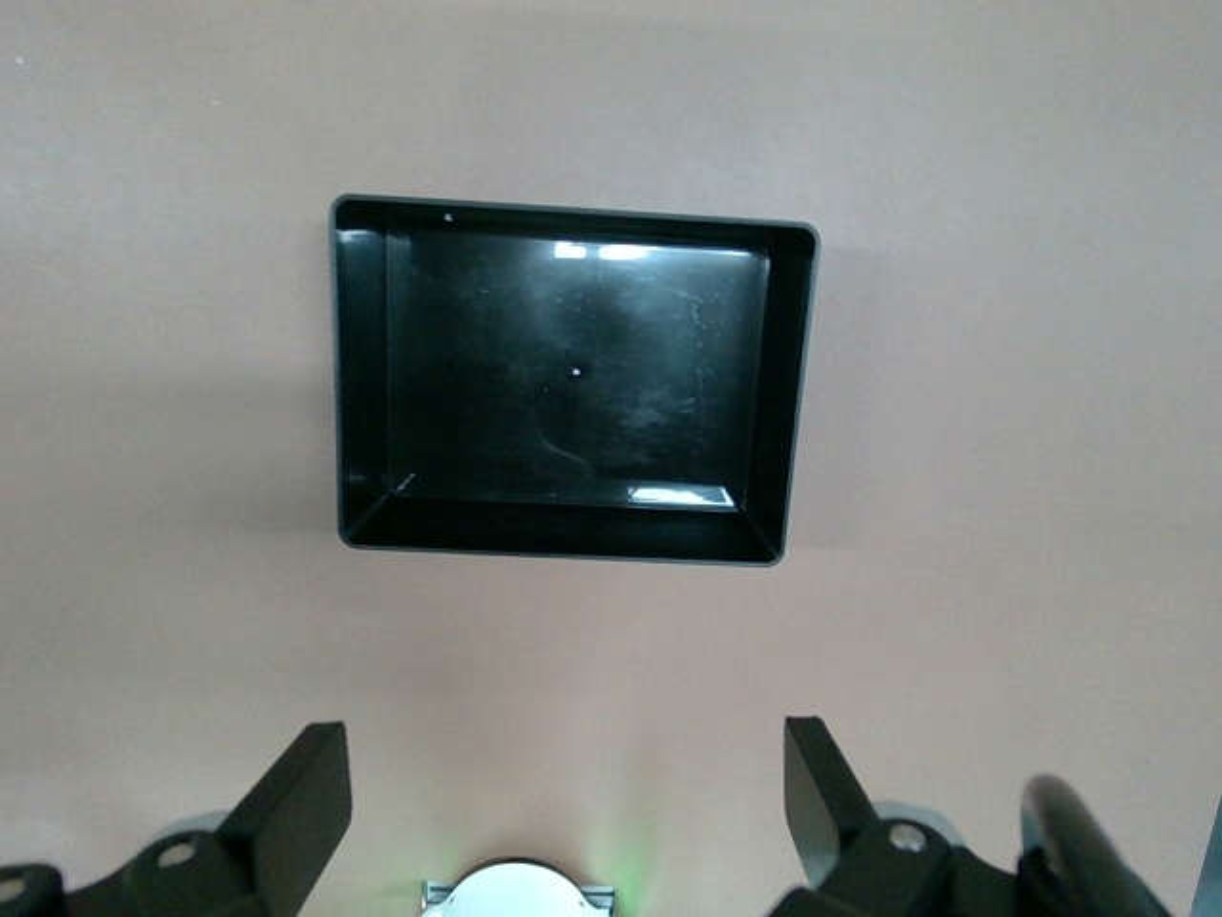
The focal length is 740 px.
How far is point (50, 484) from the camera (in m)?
0.614
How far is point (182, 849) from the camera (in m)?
0.104
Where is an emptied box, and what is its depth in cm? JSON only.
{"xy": [569, 383], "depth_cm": 60.5}
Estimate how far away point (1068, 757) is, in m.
0.696
